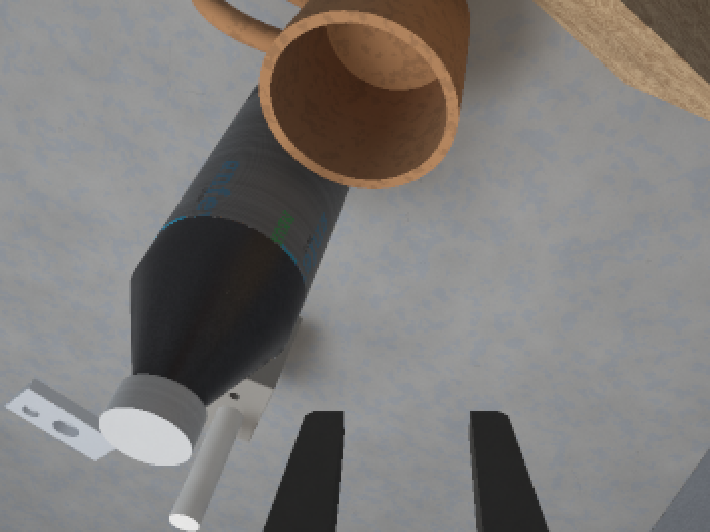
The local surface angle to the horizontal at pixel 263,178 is 90 degrees.
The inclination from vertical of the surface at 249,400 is 89 degrees.
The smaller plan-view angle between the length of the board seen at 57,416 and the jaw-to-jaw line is 45 degrees.
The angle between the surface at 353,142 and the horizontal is 87 degrees.
